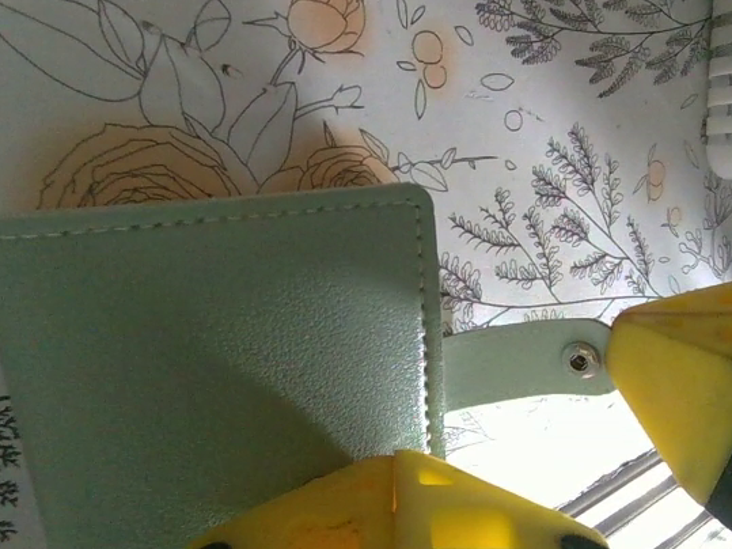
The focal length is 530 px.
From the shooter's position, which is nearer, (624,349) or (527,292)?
(624,349)

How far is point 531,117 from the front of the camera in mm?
145

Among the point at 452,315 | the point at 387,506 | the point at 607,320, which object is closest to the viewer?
the point at 387,506

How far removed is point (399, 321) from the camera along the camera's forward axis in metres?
0.089

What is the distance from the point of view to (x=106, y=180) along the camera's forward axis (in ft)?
0.316

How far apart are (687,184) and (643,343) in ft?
0.331

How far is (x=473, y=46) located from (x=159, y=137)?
0.079 metres

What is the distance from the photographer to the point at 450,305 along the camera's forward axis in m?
0.139

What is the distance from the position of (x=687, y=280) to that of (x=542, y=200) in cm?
8.7

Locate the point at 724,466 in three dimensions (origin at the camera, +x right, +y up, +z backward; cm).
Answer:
(7.1, -3.8, -10.0)

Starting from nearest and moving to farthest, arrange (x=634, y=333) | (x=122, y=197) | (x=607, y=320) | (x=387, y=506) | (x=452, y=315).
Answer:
1. (x=387, y=506)
2. (x=122, y=197)
3. (x=634, y=333)
4. (x=452, y=315)
5. (x=607, y=320)

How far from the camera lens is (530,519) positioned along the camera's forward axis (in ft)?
0.216

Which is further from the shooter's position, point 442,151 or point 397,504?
point 442,151

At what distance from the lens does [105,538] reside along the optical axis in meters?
0.084

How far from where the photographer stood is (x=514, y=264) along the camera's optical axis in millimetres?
149

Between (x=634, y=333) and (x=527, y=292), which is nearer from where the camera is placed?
(x=634, y=333)

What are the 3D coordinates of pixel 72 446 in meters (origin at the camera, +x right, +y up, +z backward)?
(-0.044, -0.026, -0.081)

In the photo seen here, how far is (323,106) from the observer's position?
115 mm

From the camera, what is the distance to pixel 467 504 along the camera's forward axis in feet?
0.232

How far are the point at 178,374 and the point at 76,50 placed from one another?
0.190 ft

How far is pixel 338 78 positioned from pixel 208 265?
0.058 metres

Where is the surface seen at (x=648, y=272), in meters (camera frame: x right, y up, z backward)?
(0.100, 0.001, -0.182)

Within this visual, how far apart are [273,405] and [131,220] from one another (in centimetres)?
3.5
